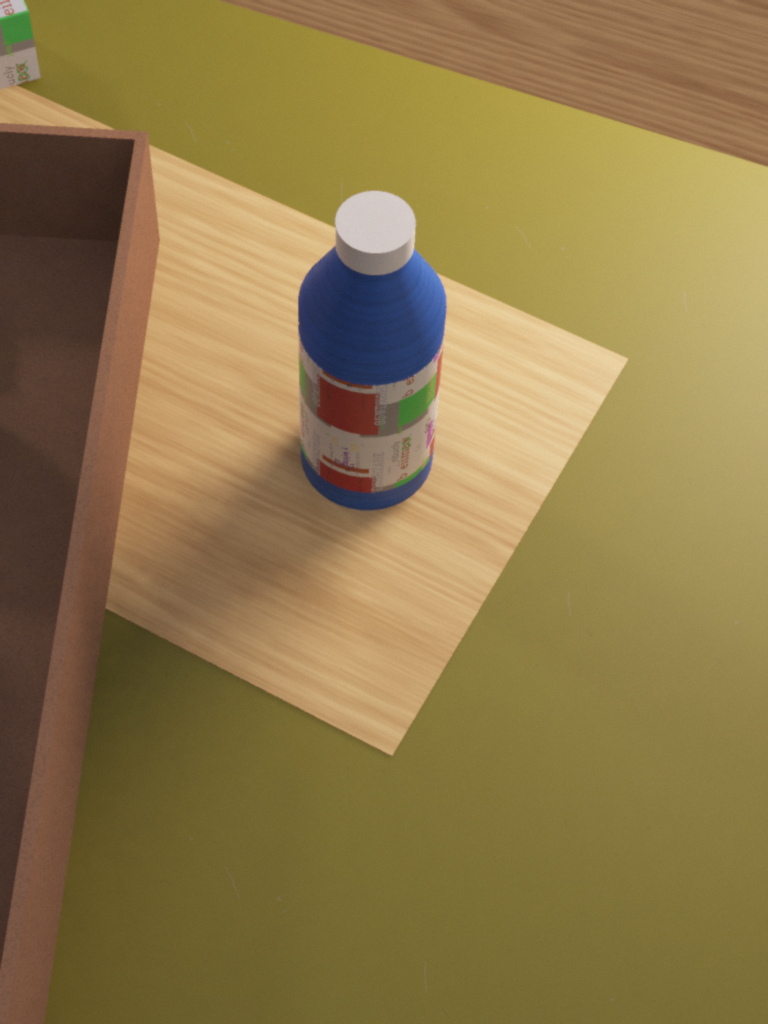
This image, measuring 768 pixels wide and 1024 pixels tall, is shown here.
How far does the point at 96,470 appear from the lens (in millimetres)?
758

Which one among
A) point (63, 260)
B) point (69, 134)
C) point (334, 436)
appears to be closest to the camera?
point (334, 436)

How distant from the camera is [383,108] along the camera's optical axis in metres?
0.958

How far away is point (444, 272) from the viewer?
35.61 inches

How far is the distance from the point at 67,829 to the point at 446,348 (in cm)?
28.7

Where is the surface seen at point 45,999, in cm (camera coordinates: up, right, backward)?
(-18.3, -12.7, -71.3)

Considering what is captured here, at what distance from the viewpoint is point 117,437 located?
31.89 inches

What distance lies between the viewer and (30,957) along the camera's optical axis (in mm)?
676

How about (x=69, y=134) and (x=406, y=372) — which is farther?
(x=69, y=134)

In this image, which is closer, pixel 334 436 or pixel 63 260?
pixel 334 436

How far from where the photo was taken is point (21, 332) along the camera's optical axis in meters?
0.875

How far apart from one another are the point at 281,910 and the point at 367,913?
33 mm

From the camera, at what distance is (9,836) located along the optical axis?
0.748m

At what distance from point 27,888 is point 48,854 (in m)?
0.038

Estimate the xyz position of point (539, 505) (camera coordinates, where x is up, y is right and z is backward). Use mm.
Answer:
(3, 68, -838)

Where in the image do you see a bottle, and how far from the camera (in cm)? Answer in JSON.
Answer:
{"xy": [370, 358], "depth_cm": 73.8}

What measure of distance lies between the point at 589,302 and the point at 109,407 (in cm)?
24.6

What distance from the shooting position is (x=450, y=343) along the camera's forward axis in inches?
34.73
